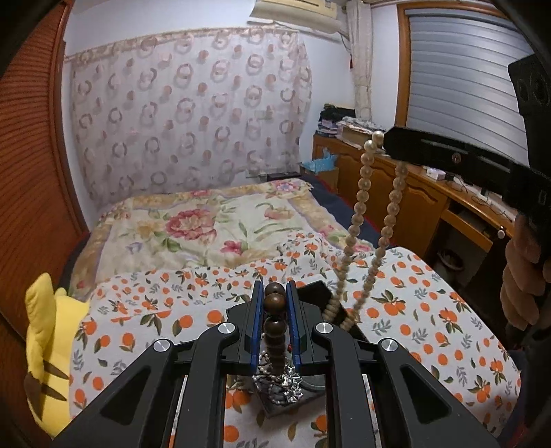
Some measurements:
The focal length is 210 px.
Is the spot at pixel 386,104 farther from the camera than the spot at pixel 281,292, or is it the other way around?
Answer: spot at pixel 386,104
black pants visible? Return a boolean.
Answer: False
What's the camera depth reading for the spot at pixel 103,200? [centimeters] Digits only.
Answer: 152
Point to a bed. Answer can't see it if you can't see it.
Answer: 430,303
